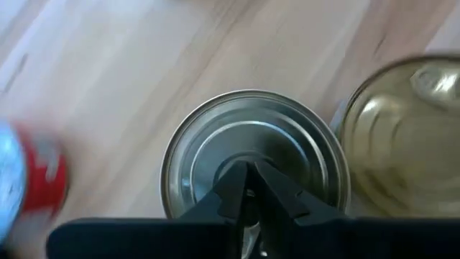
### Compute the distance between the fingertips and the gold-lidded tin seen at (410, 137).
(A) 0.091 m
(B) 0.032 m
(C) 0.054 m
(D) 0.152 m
(A)

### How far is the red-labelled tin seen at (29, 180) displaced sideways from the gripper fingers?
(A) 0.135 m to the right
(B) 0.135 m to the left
(B)

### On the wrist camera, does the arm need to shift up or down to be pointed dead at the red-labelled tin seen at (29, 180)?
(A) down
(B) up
(A)

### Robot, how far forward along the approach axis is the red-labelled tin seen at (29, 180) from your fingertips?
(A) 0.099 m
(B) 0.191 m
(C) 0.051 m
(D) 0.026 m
(D)

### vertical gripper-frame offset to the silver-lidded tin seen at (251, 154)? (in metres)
0.003 m up

